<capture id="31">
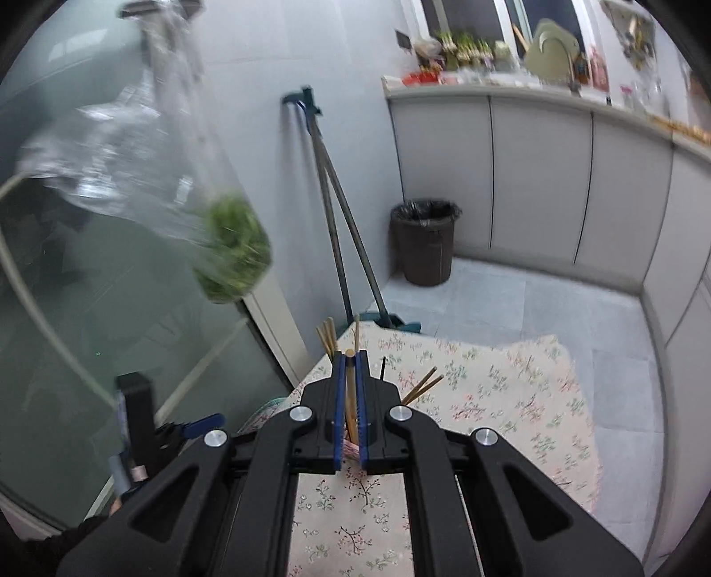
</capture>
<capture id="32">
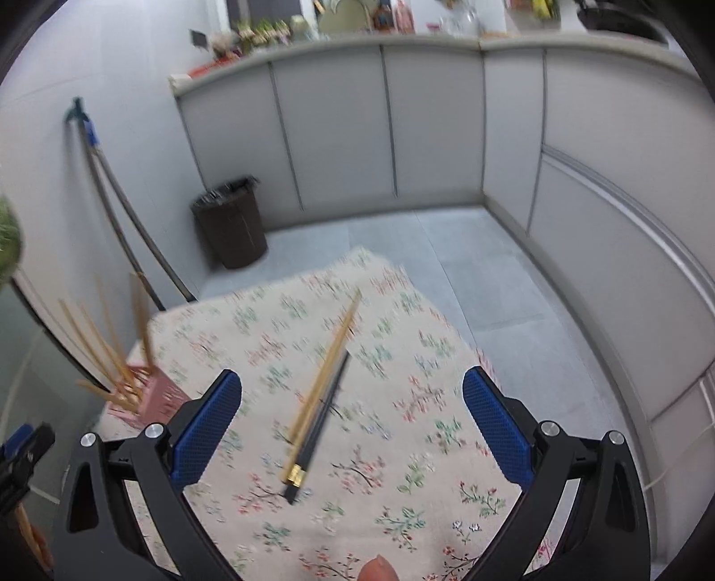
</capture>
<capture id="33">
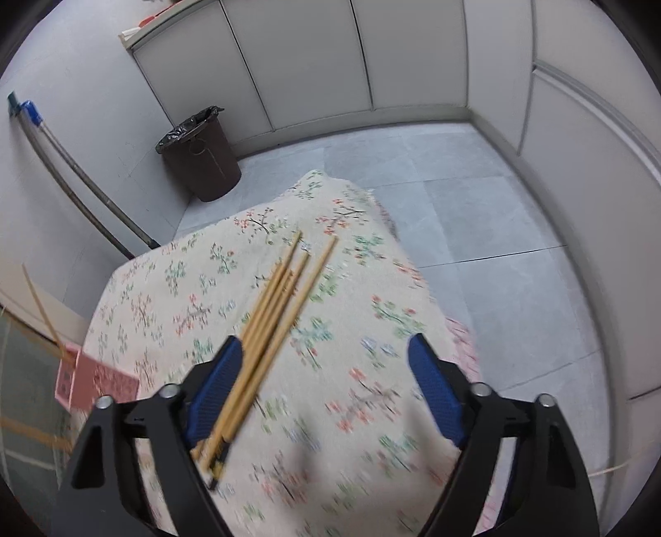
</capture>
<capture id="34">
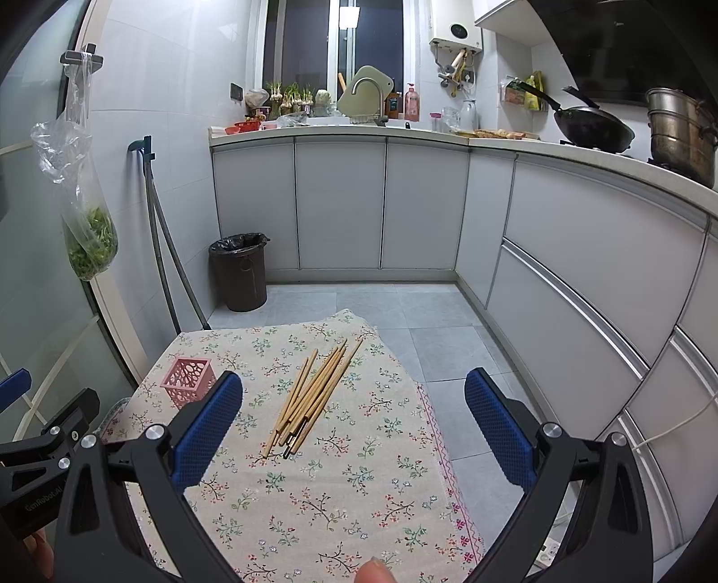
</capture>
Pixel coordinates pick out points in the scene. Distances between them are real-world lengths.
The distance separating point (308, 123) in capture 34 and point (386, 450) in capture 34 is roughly 171.3 cm.
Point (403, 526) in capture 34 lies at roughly 27.4 cm from the camera.
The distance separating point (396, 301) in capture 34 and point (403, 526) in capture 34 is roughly 107.4 cm.
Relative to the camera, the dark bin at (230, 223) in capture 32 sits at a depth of 87.8 cm.
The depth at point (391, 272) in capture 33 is 24.7 cm.
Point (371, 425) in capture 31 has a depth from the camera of 7.5 cm.
